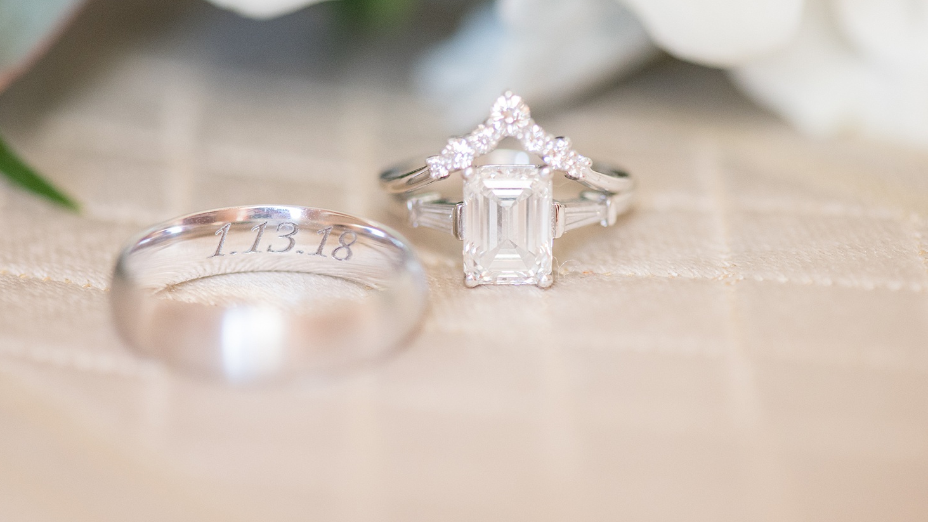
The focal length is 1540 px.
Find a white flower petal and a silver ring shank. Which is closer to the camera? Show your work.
White flower petal: pixel (535, 44), depth: about 14.5 cm
Silver ring shank: pixel (259, 318), depth: about 11.0 cm
Comparison: 11.0 < 14.5
Answer: silver ring shank
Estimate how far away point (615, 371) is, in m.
0.11
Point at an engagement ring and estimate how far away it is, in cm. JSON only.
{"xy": [509, 196], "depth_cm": 12.5}
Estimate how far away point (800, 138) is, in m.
0.15
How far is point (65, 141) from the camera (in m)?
0.15
